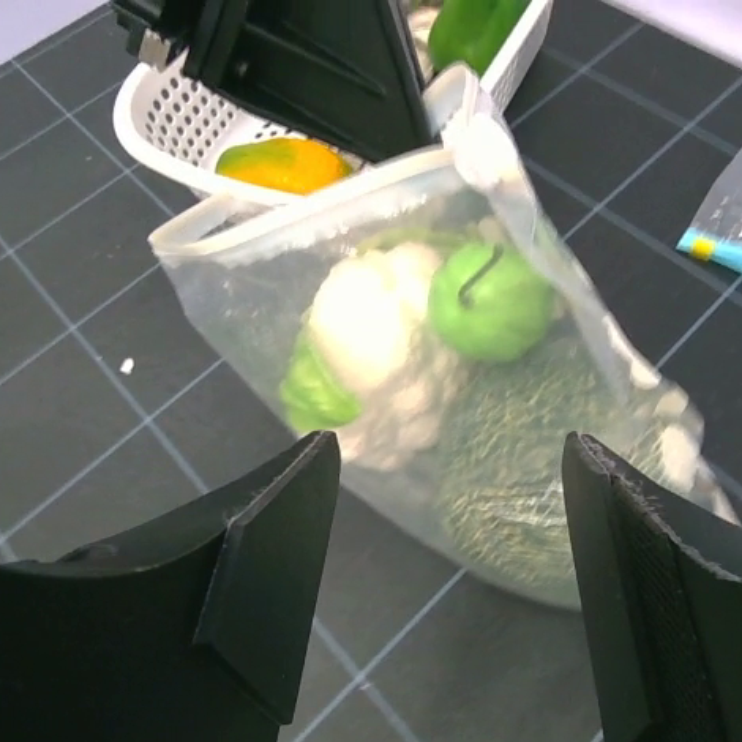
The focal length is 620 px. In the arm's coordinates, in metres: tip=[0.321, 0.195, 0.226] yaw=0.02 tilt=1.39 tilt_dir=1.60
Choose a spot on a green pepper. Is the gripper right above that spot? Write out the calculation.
Green pepper: at (472, 30)
Going straight down, the gripper lands at: (477, 602)
Gap right in the picture ≈ 0.003 m
Gap up in the picture ≈ 0.366 m
Picture right, in the arm's axes = (cos(yaw), sin(yaw)) = (cos(0.02), sin(0.02)) = (1.000, 0.020)
Picture up, in the arm's axes = (-sin(yaw), cos(yaw)) = (-0.020, 1.000)
Move = gap right · picture right + gap up · picture up = 0.003 · (1.000, 0.020) + 0.366 · (-0.020, 1.000) = (-0.004, 0.366) m
Goal = tip + move = (0.321, 0.195) + (-0.004, 0.366) = (0.317, 0.561) m
Length of the move = √((-0.004)² + 0.366²) = 0.366 m
Lined up (within 0.02 m)? 0.366 ≥ 0.02, so no
